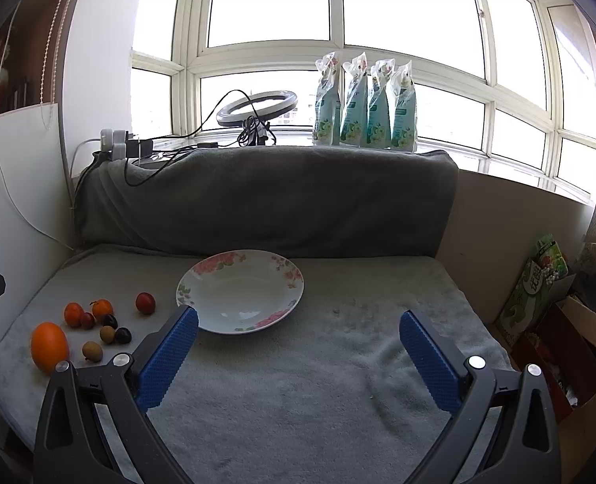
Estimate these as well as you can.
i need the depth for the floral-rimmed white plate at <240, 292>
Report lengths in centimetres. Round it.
about 35 centimetres
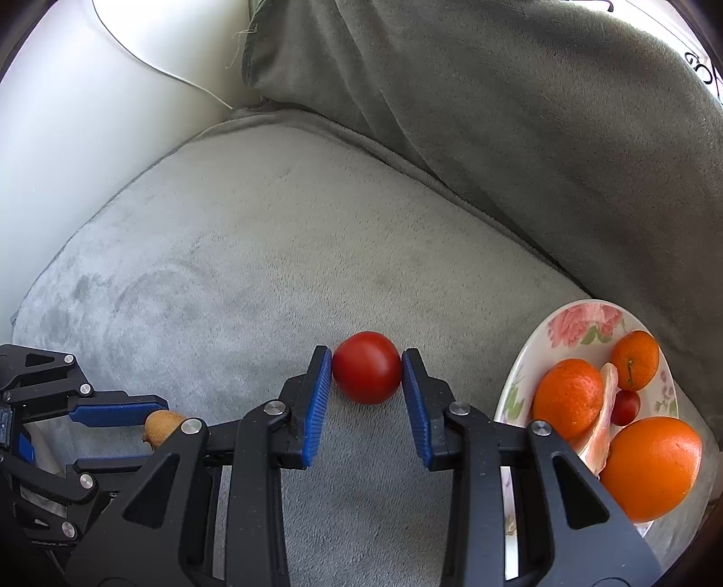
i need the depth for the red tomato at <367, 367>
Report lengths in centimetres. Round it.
about 11 centimetres
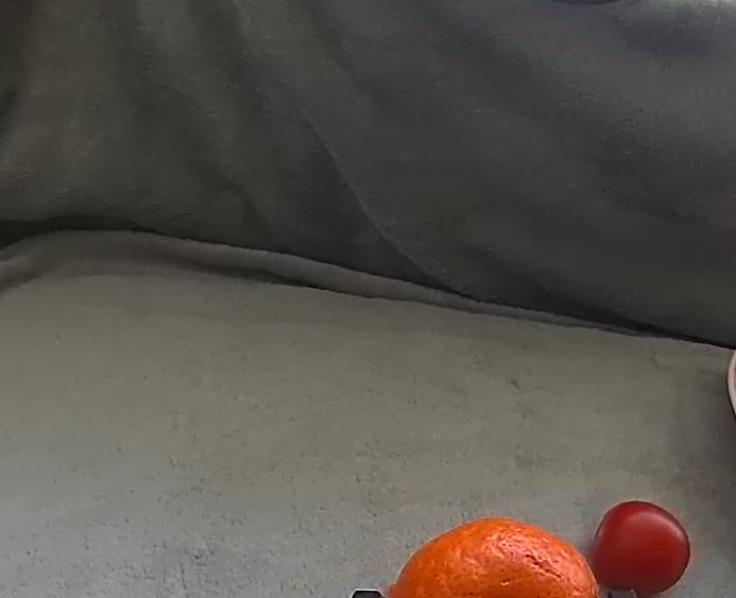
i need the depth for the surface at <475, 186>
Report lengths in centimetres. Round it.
about 28 centimetres
